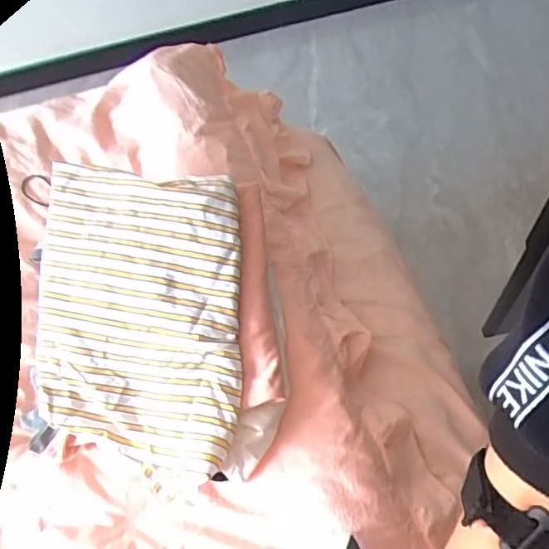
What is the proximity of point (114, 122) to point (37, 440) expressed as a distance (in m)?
0.408

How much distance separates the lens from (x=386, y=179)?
1.636 meters

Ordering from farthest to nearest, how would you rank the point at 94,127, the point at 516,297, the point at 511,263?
the point at 511,263, the point at 516,297, the point at 94,127

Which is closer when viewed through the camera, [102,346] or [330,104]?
[102,346]

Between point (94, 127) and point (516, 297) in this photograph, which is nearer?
point (94, 127)

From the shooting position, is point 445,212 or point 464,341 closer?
point 464,341

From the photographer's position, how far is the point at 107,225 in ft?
1.845

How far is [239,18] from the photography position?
2.038 m

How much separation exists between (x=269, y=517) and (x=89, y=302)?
0.867 ft

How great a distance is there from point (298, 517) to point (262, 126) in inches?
20.28

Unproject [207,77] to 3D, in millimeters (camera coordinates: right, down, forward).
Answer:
(-91, -268, 765)

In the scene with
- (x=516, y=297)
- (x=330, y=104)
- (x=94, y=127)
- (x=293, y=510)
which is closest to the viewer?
(x=293, y=510)

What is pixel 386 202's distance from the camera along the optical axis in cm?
156.8

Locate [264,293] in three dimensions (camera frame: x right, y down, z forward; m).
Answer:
(-0.010, 0.019, 0.558)

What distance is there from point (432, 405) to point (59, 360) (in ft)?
1.320

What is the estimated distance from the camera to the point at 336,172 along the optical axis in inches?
34.31

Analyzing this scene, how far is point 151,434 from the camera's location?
20.32 inches

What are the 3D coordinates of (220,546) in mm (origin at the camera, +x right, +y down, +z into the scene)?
(-50, 250, 517)

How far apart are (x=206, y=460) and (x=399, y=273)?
1.295 ft

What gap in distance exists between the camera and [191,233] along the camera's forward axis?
548 millimetres

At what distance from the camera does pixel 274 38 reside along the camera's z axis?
204.5 cm

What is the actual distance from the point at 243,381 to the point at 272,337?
5.1 centimetres

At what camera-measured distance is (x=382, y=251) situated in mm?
777
